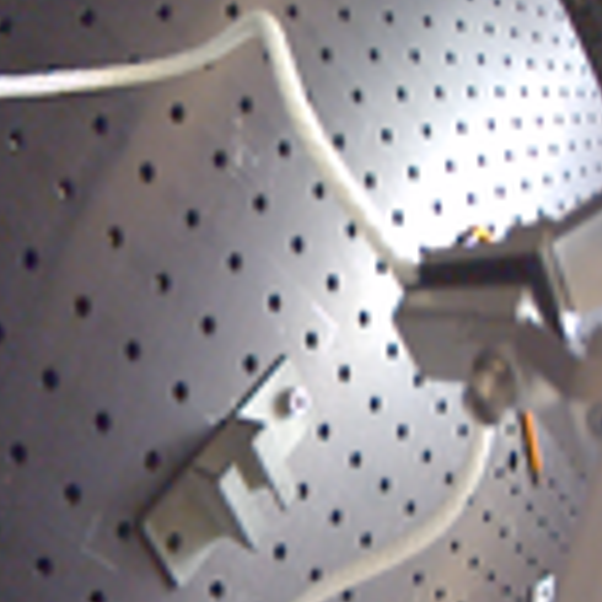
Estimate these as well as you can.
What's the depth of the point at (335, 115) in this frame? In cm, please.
about 28.5 cm
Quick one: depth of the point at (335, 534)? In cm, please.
about 28.0 cm
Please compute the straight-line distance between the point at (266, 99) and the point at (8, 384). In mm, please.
about 149 mm
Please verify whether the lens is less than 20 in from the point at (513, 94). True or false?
true
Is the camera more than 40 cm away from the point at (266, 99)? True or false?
false
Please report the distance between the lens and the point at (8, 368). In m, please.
about 0.190 m
